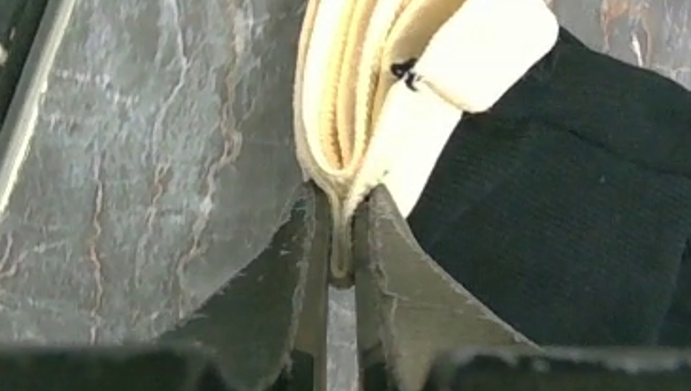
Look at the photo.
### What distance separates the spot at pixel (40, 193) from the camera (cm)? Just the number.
14

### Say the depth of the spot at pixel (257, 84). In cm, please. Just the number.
16

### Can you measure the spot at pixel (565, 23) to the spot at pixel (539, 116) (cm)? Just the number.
3

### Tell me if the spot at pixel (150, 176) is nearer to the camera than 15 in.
yep

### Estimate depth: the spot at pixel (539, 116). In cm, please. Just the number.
20

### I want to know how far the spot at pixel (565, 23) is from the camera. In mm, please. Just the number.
209

